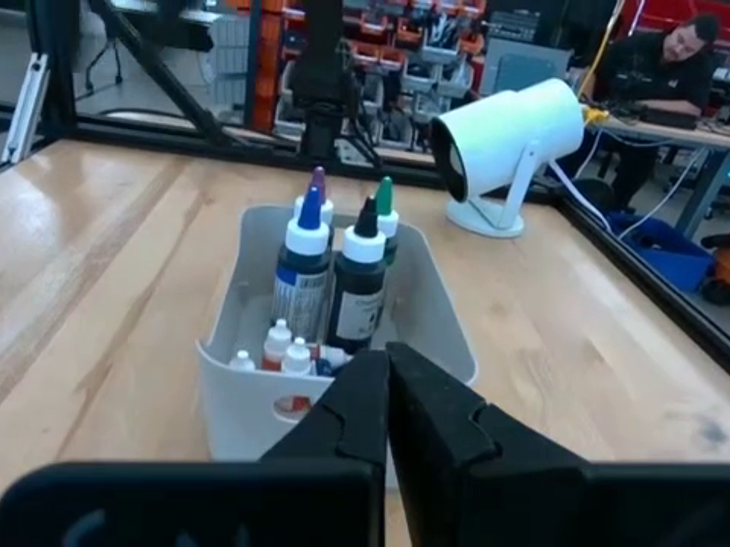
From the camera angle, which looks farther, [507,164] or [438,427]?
[507,164]

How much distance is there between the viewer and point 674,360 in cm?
44.6

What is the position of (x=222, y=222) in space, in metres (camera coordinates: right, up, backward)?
(-0.153, 0.055, -0.522)

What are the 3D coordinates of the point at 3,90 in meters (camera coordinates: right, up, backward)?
(-2.118, 1.074, -2.757)

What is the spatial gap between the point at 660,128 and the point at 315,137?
2253 millimetres

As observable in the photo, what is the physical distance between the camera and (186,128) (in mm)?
709

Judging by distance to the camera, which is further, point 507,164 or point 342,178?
point 342,178

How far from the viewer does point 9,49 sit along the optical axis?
11.774 feet

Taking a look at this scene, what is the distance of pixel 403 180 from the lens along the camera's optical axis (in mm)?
733

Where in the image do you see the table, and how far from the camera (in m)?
(609, 373), 0.411 m

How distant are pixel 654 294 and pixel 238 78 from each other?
2.473 meters

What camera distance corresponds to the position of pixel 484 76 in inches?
86.52

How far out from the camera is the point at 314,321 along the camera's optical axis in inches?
13.51

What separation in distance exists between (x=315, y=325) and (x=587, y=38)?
13.401 ft

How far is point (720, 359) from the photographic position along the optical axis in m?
0.451

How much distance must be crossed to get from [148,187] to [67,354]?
303mm

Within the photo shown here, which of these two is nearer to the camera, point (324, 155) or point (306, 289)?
point (306, 289)

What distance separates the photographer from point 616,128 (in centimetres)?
228.3
